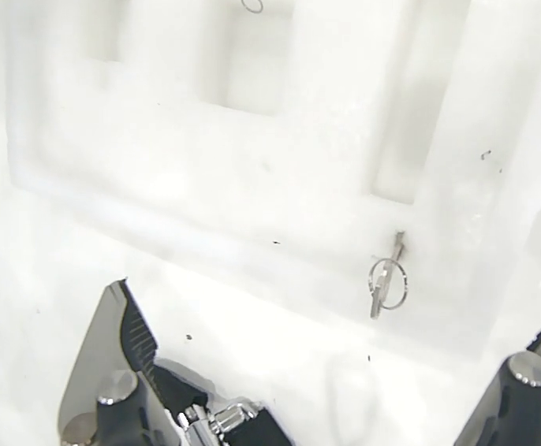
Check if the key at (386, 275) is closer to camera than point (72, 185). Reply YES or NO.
YES.
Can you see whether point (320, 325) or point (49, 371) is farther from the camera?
Farther: point (49, 371)
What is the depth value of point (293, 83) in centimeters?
18.2 cm from the camera.
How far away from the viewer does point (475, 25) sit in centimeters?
13.9 cm from the camera.
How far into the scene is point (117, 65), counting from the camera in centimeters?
Approximately 23.5 cm.
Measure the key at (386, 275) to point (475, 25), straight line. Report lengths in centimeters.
~10.9 cm
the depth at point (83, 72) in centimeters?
Estimated at 24.9 cm.
